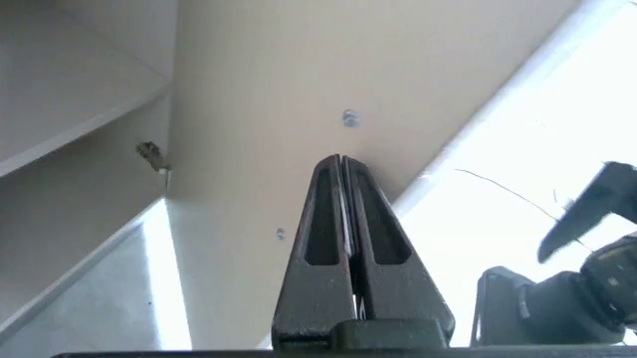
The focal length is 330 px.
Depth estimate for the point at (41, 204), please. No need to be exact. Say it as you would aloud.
Five hundred thirty millimetres.
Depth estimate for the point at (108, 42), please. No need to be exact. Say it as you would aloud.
Four hundred forty-eight millimetres.
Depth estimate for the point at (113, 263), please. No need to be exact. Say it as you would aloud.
Six hundred forty-four millimetres.
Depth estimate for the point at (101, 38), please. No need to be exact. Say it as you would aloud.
Four hundred forty-seven millimetres.
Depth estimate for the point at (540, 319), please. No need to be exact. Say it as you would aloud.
Three hundred sixty-four millimetres.
